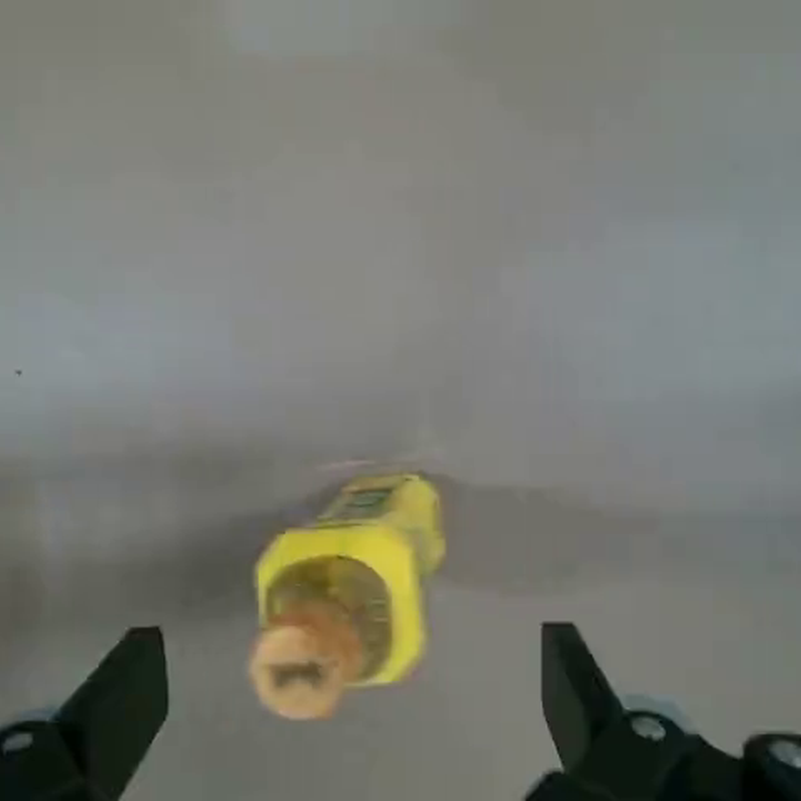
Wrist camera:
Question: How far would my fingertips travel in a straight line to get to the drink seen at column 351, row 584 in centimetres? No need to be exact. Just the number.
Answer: 6

